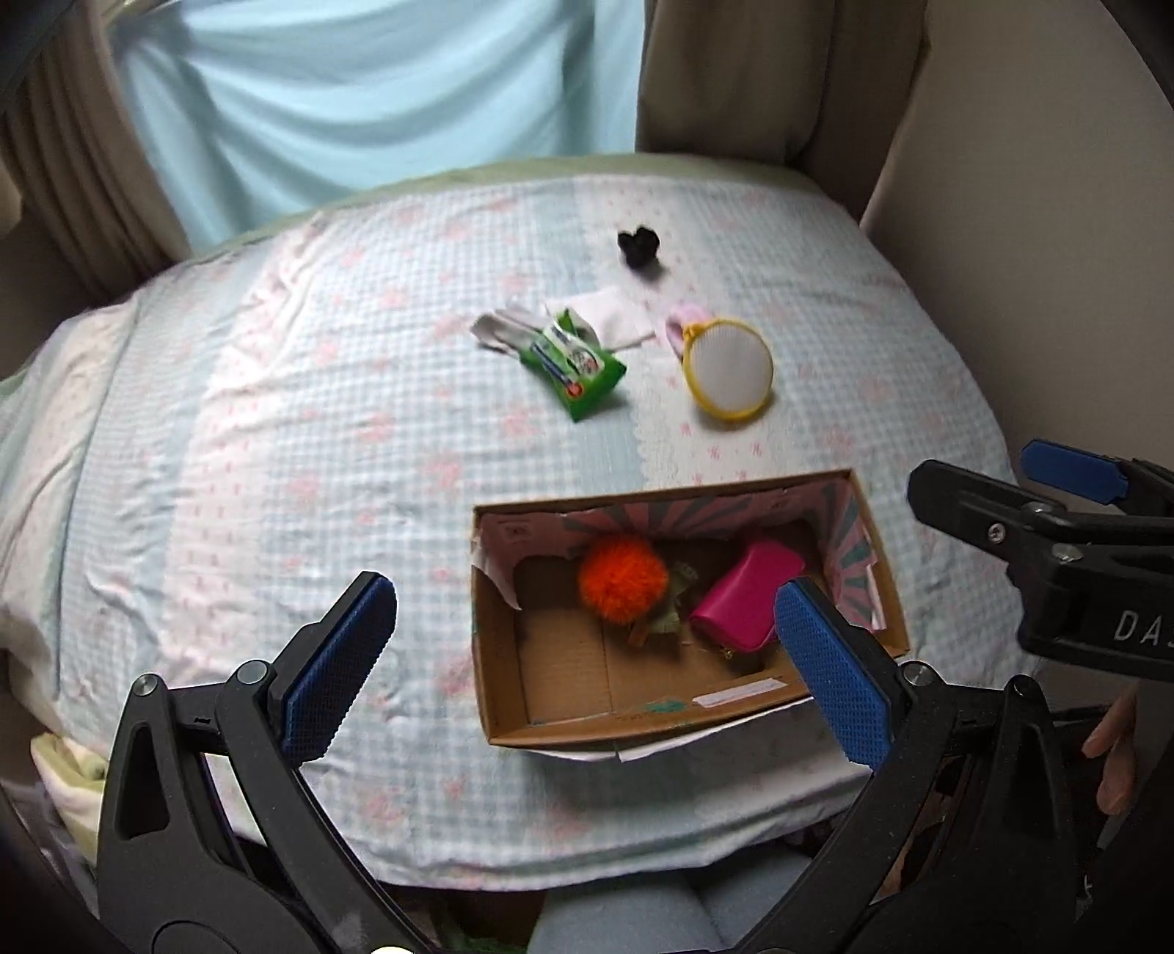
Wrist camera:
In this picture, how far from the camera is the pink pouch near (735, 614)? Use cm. 33.5
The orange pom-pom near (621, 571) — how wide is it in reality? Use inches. 2.7
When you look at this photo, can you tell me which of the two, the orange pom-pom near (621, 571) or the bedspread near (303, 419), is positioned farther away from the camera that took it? bedspread
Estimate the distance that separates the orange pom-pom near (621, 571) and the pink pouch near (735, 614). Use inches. 4.0
